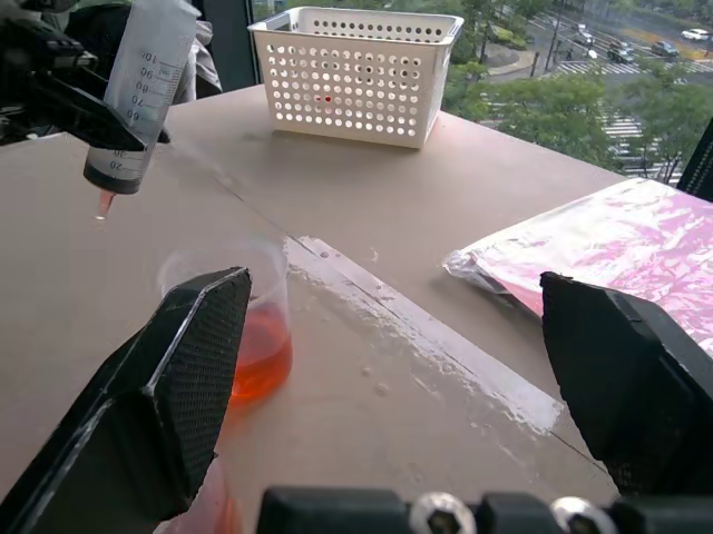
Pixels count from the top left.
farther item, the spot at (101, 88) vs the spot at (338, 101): the spot at (338, 101)
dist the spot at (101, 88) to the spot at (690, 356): 0.34 meters
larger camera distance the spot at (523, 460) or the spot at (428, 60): the spot at (428, 60)
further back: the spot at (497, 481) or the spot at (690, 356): the spot at (497, 481)
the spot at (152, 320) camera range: 0.07 meters
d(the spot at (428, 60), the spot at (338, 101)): 0.12 meters
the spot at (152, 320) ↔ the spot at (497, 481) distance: 0.21 meters
